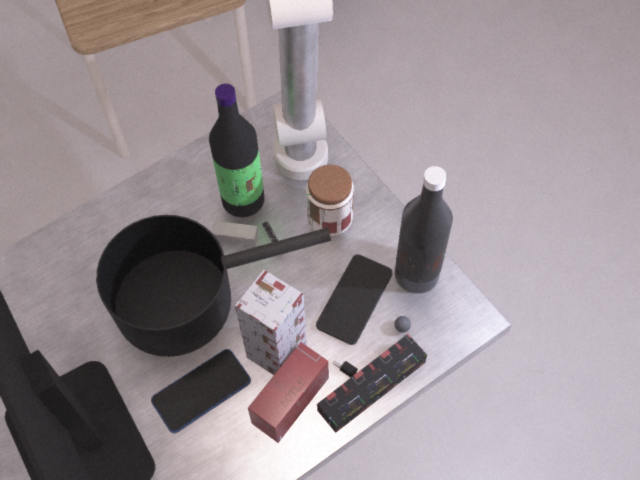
Query: What is the Euclidean distance between the bottle at (424, 235) and point (429, 268)?
Result: 0.3 ft
Query: Depth of the jar at (330, 199) from the viewer?
Result: 4.7 ft
Query: Depth estimate for the bottle at (424, 235), please.
Result: 4.3 ft
Query: From the camera's viewpoint, is the phone at (354, 299) closer in than the box at (271, 321)? (Y/N)
Result: N
Query: Compute the depth of point (349, 131) in camera coordinates.
Result: 8.2 ft
Query: please estimate depth for point (142, 206)
Result: 5.1 ft
Query: What's the range from the camera to point (277, 410)?
Result: 4.2 ft
Query: How distant is the box at (271, 321) from point (211, 287)?
Result: 0.9 ft
